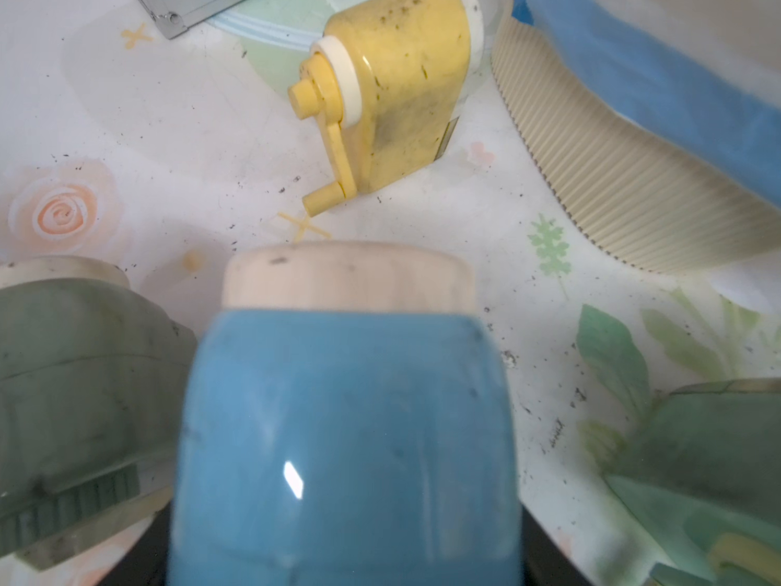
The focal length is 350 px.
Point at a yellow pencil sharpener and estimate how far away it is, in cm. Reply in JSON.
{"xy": [394, 57], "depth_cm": 14.2}
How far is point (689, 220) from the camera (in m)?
0.155
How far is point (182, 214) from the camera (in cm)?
20.8
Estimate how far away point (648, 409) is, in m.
0.176
